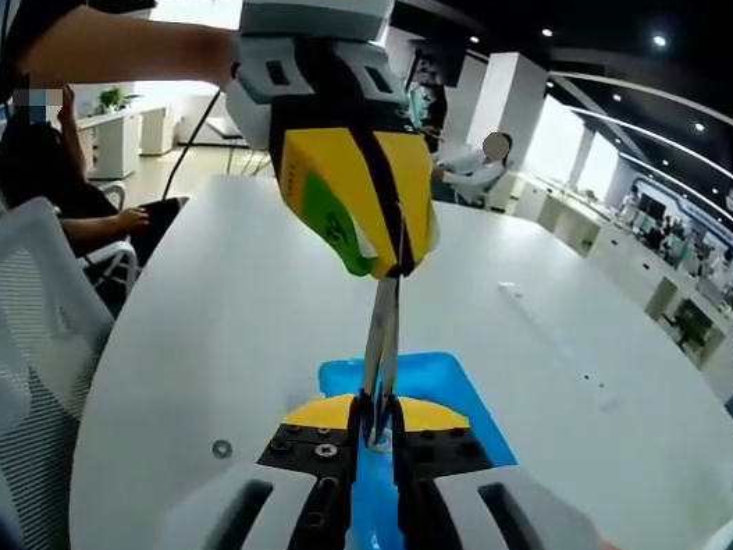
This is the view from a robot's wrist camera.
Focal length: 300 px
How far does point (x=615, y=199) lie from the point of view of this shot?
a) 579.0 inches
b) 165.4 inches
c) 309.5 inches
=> b
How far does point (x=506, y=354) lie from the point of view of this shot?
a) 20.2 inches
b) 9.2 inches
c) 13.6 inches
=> c
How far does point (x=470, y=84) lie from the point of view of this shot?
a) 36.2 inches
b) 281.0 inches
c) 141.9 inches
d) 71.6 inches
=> c
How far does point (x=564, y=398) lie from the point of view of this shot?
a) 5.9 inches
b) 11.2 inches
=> b
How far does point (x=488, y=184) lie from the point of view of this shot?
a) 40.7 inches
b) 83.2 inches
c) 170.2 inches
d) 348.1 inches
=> b
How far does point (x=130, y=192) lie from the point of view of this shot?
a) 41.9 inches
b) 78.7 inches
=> b
